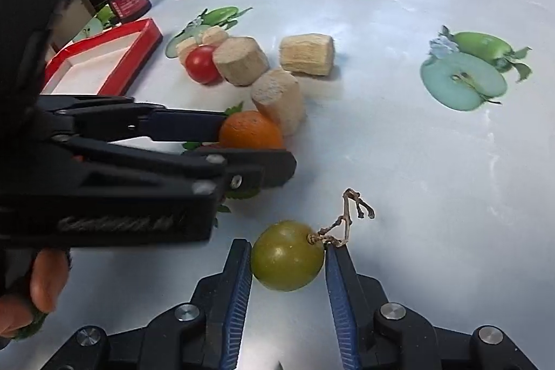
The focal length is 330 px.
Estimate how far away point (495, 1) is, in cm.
23.3
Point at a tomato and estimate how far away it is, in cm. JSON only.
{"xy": [201, 69], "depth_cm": 24.8}
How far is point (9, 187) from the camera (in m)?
0.068
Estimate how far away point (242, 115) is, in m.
0.185
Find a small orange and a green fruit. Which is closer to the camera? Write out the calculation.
Small orange: at (243, 130), depth ~ 17.9 cm
Green fruit: at (285, 261), depth ~ 11.2 cm
Depths: 11.2 < 17.9
Answer: green fruit
